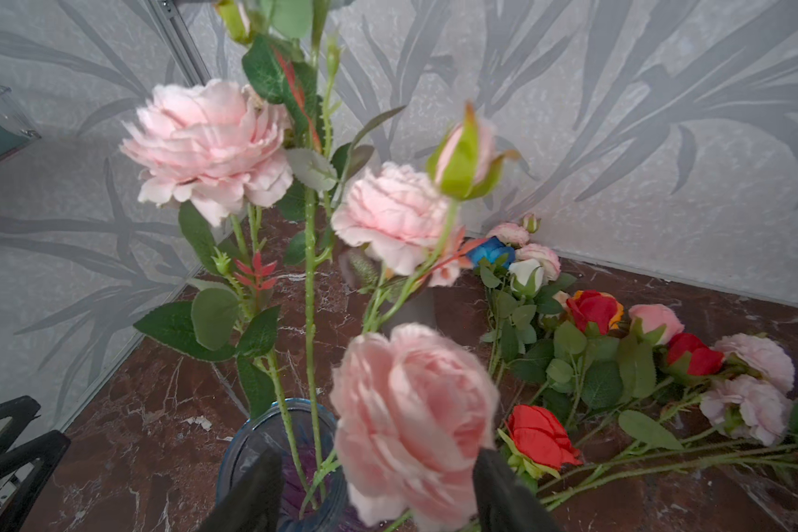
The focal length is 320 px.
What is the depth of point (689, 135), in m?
0.40
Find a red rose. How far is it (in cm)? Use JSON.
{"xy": [537, 433], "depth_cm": 36.1}
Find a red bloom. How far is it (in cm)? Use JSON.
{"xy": [594, 306], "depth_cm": 41.1}
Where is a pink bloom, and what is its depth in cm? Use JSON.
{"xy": [207, 139], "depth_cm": 13.9}
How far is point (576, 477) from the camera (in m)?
0.38
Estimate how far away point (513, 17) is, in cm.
38.5
